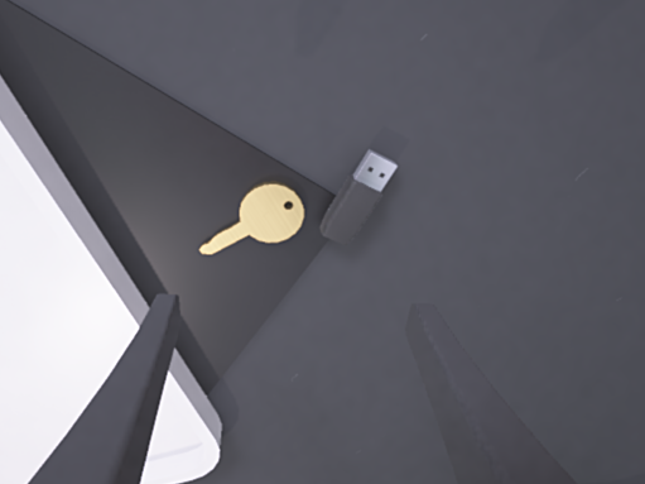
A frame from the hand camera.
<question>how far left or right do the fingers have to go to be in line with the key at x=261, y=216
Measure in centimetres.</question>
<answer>1.1 cm to the left</answer>
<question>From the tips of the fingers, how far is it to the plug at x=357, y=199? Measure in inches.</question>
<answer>2.5 in</answer>
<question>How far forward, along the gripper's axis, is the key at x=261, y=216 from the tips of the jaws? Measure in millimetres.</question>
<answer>62 mm</answer>
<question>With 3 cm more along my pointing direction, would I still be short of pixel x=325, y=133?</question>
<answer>yes</answer>
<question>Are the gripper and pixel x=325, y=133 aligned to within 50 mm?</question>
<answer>yes</answer>
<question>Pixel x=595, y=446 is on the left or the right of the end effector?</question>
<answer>right</answer>
